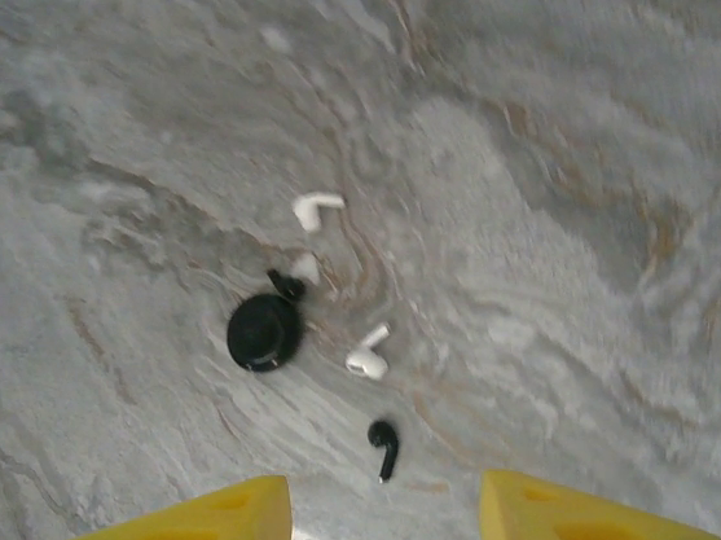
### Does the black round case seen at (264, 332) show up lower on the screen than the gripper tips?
no

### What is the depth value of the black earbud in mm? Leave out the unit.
272

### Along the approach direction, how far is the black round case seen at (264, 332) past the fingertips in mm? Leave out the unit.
198

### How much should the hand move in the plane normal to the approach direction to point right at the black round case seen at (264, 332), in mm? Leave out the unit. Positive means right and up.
-69, -71

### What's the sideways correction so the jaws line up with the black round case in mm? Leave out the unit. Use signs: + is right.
-69

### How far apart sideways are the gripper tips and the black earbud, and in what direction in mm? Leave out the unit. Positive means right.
+3

